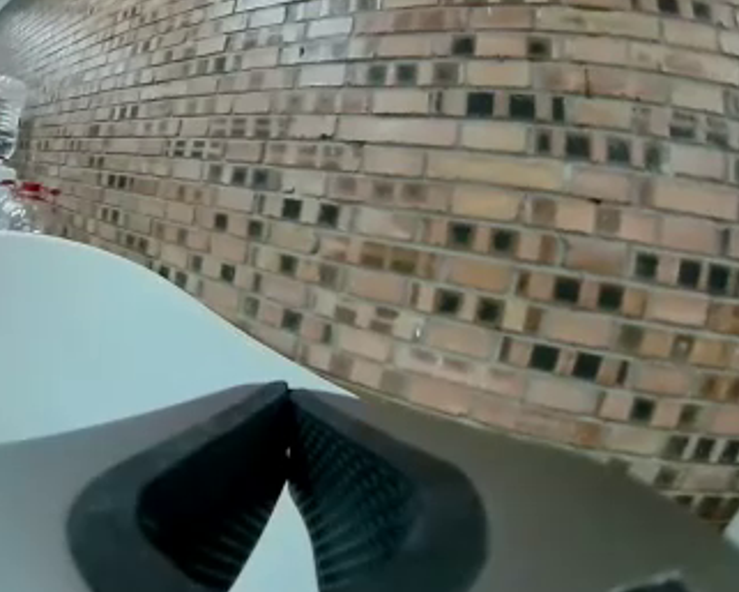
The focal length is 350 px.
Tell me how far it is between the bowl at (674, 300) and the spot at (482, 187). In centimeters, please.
This photo doesn't show any bowl.

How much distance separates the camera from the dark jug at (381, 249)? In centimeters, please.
I can't find the dark jug in this picture.

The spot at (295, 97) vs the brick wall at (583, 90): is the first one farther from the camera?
Yes

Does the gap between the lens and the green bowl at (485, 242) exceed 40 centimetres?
This image doesn't seem to have a green bowl in it.

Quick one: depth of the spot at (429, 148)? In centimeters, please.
61.0 centimetres

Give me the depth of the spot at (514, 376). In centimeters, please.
62.9 centimetres

